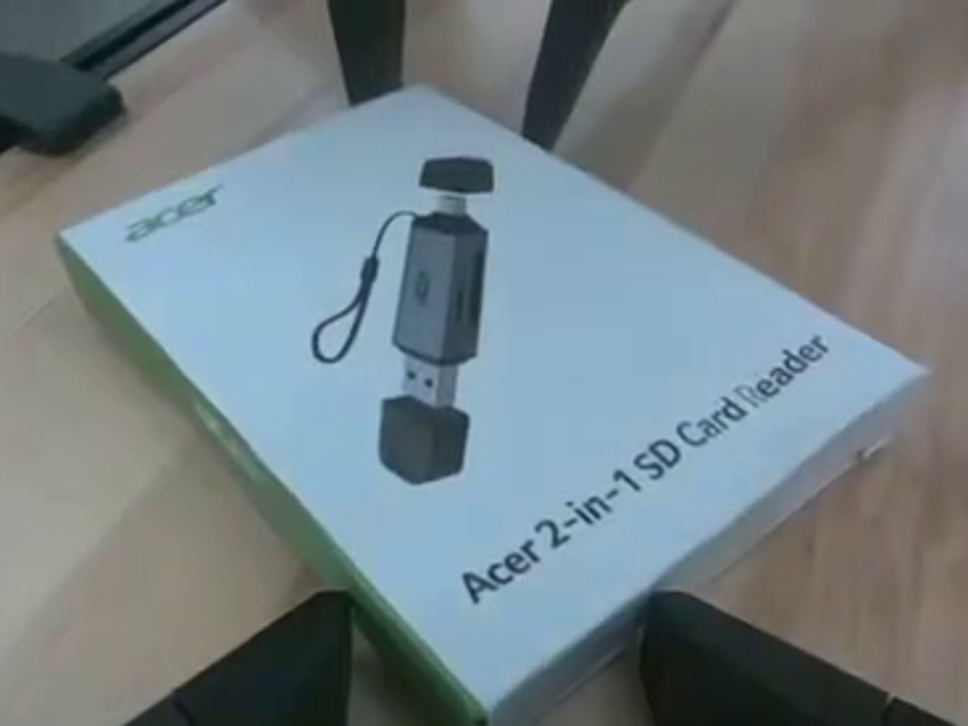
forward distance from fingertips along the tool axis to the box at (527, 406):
2.2 cm
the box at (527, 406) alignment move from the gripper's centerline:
Right 0.5 cm, then up 2.2 cm
